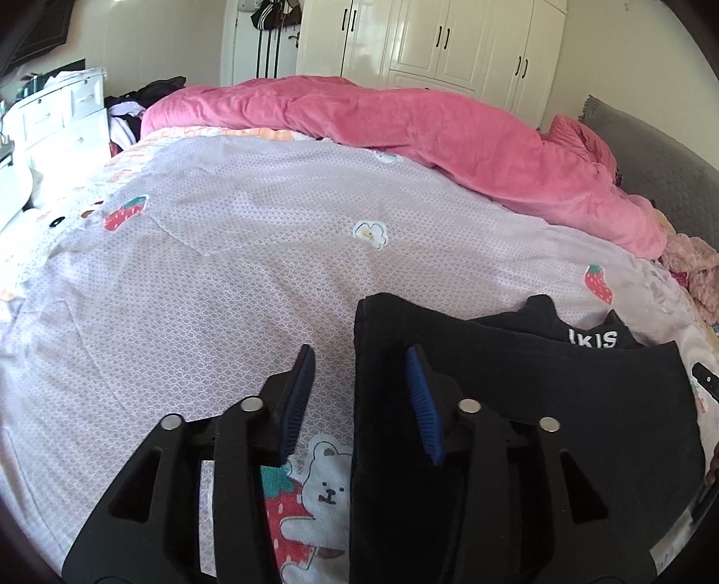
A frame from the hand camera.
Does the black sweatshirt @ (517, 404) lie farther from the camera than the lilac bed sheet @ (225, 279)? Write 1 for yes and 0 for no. 0
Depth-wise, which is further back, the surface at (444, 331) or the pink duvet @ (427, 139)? The pink duvet @ (427, 139)
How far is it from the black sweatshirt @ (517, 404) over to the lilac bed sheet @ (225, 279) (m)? 0.206m
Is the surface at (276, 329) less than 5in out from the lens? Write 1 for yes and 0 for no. 0
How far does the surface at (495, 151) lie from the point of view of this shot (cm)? 36.3cm
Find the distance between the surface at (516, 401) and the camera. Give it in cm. 12.9cm
